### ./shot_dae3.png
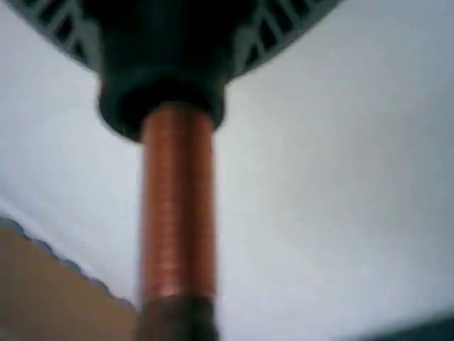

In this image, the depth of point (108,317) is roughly 193 mm.
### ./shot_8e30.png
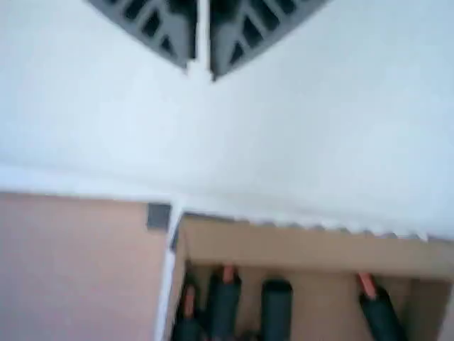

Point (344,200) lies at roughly 331 mm from the camera.
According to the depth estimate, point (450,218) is 328 mm from the camera.
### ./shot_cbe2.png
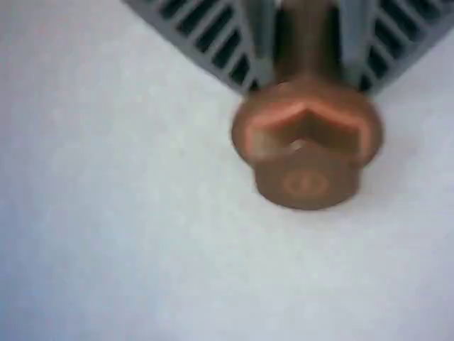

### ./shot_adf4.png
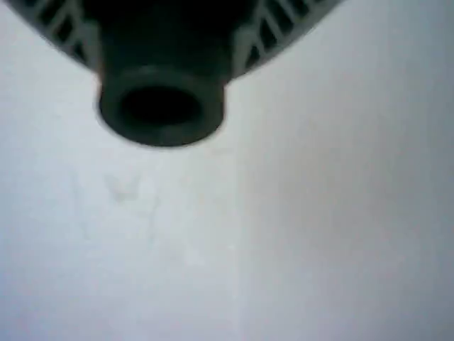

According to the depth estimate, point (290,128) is 247 mm from the camera.
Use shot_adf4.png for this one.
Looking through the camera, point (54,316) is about 239 mm away.
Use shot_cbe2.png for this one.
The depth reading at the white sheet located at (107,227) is 119 mm.
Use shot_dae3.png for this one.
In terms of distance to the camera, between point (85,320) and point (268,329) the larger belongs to point (268,329).
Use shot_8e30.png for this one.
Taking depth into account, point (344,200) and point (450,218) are 108 mm apart.
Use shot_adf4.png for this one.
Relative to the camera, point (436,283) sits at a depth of 229 mm.
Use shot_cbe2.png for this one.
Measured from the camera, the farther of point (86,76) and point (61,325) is point (61,325).
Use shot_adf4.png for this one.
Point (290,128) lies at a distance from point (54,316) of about 226 mm.
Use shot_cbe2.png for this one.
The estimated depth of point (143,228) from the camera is 122 mm.
